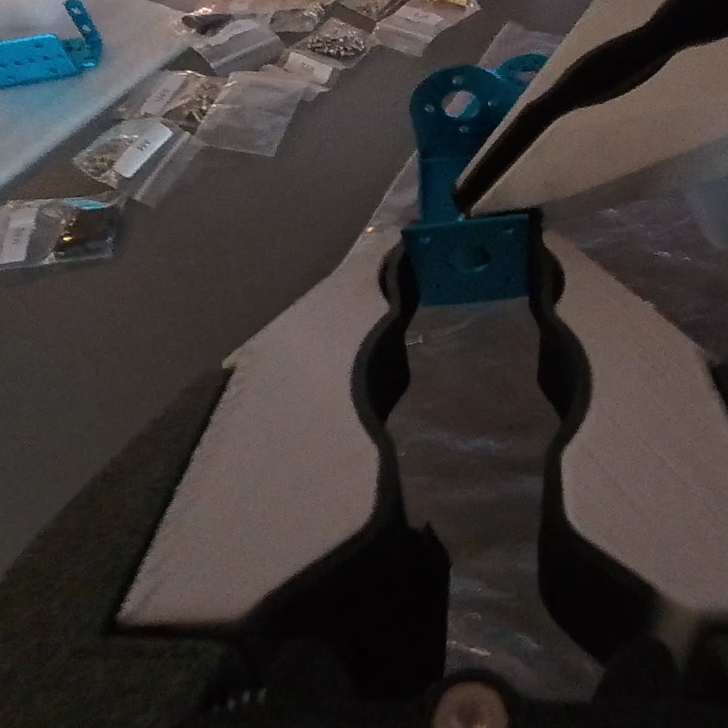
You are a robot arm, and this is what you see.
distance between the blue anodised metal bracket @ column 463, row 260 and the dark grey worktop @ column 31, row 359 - 21.0 centimeters.
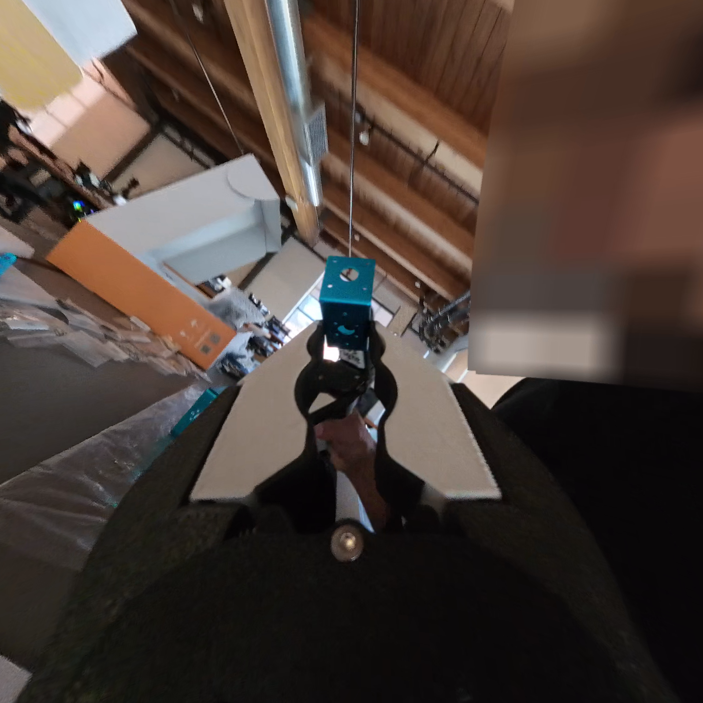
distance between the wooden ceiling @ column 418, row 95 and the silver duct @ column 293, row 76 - 118.9 centimeters.
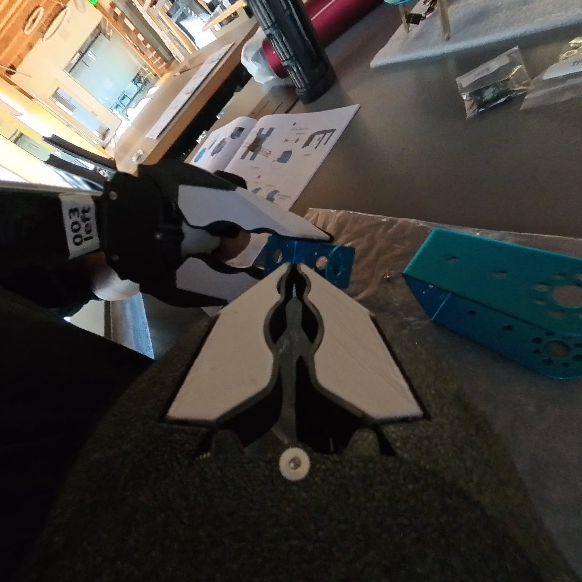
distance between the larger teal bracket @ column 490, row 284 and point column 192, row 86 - 129.5 centimeters.
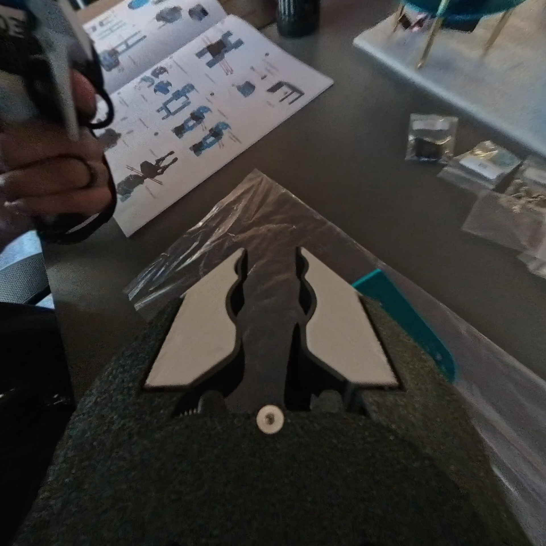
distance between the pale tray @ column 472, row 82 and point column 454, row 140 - 7.7 centimeters.
